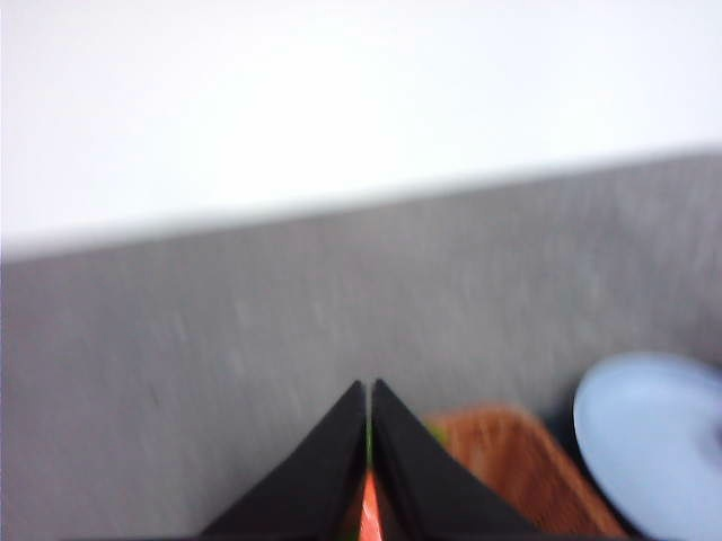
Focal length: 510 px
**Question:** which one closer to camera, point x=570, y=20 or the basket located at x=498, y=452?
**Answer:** The basket located at x=498, y=452.

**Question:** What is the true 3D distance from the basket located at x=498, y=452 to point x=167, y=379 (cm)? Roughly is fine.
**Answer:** About 31 centimeters.

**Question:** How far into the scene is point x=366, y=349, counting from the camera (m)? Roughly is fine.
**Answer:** About 0.54 meters.

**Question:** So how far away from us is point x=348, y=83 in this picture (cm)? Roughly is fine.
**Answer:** About 67 centimeters.

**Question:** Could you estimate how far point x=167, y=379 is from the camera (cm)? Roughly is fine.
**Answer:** About 49 centimeters.

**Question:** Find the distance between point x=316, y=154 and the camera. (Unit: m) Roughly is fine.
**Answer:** About 0.71 meters.

